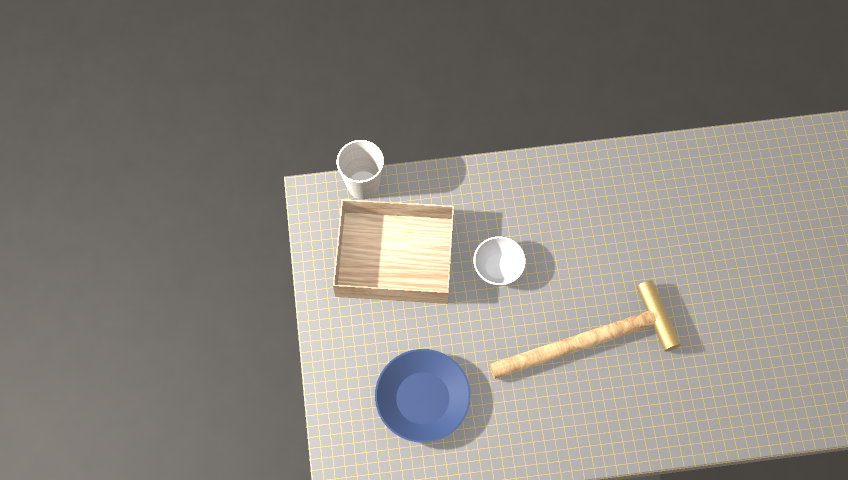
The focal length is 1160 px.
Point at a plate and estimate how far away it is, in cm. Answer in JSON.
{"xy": [422, 395], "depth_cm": 176.5}
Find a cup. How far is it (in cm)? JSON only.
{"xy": [361, 167], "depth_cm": 189.6}
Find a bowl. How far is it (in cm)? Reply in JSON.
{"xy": [499, 260], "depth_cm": 184.6}
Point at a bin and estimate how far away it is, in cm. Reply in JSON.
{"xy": [393, 251], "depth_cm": 185.4}
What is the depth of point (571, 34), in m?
2.717
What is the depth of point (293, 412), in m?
2.384
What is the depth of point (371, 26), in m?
2.728
